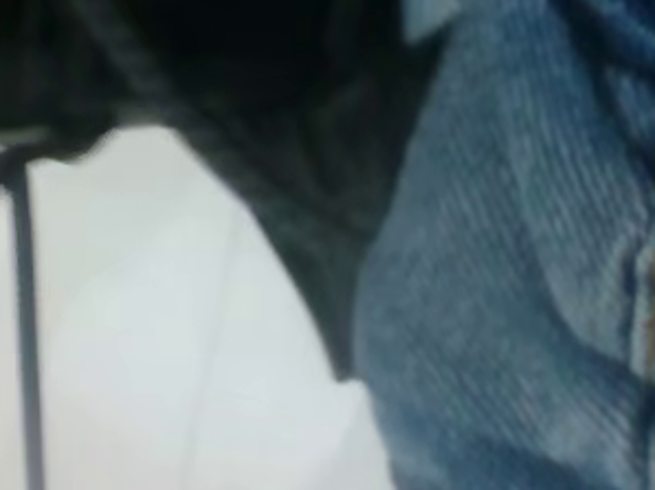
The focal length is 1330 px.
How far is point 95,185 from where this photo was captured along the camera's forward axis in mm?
534

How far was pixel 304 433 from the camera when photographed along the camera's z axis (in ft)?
1.426

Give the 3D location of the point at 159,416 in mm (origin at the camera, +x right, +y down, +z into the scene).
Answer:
(-63, 64, 498)

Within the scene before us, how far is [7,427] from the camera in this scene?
1.923ft

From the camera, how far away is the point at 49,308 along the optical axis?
55.8 cm

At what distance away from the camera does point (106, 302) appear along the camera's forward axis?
0.527 meters

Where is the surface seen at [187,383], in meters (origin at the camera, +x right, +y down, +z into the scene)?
(-0.051, 0.050, 0.486)

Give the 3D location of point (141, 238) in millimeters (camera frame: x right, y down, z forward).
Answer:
(-71, -3, 510)

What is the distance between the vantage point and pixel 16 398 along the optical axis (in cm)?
57.9

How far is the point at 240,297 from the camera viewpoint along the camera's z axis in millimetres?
464

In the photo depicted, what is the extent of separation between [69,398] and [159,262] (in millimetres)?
85

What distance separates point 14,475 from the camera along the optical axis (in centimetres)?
58.1

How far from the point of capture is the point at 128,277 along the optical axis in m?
0.515

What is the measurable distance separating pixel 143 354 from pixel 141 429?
2.8 centimetres

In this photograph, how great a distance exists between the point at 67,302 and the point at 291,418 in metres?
0.148
